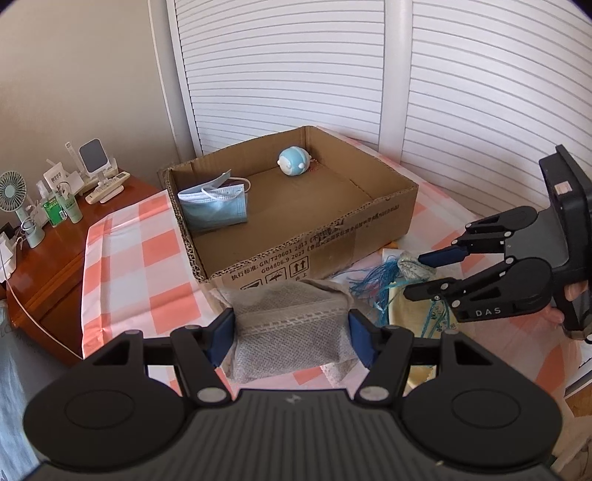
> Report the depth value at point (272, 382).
About 22.2 cm.
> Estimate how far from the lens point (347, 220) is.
About 25.3 cm.
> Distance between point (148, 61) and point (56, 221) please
About 61.5 cm.
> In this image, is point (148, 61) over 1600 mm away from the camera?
No.
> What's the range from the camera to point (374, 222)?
About 27.8 cm.
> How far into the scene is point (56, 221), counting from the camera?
About 51.9 cm.
